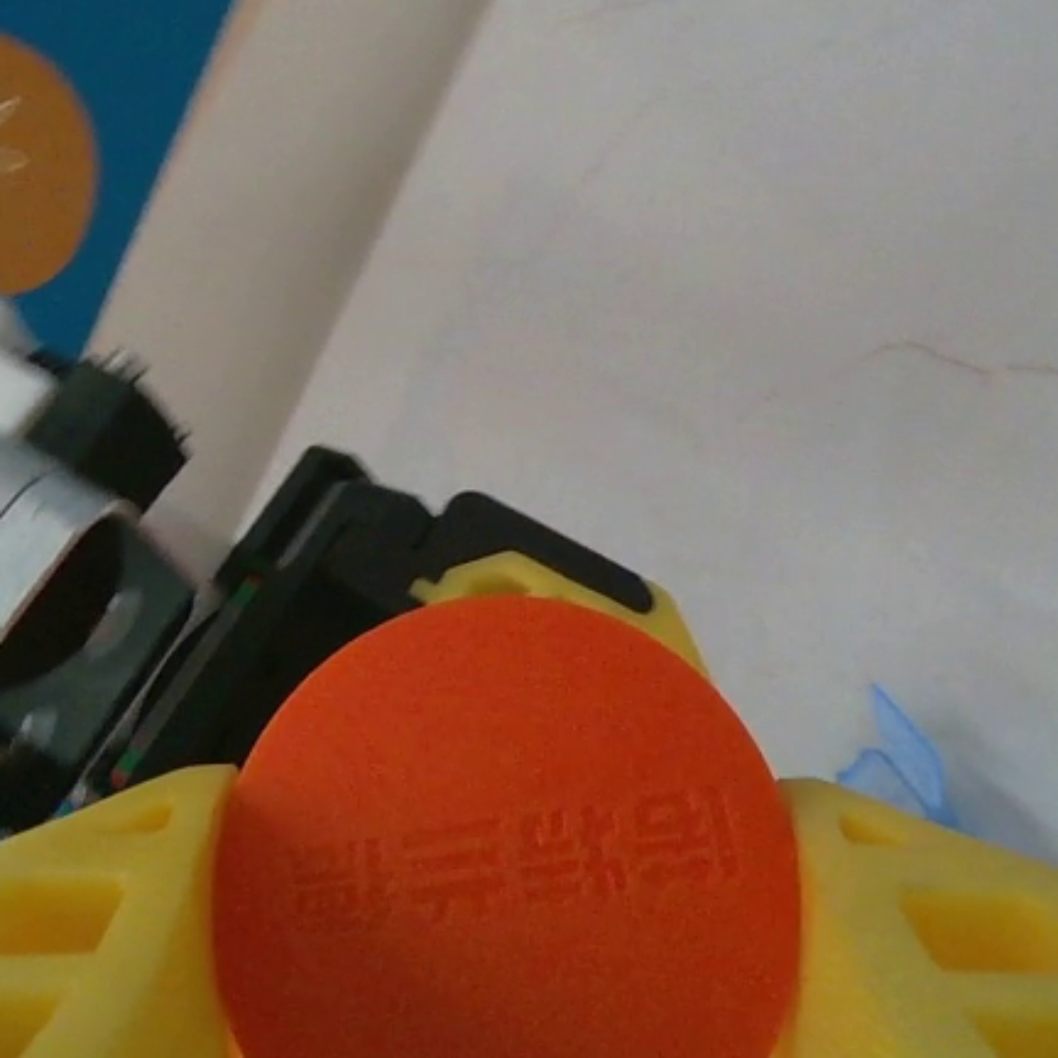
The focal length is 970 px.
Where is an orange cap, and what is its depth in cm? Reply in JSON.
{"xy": [508, 846], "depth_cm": 7.7}
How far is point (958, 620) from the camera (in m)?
0.304
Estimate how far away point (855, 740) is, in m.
0.318
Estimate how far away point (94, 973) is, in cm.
6.3
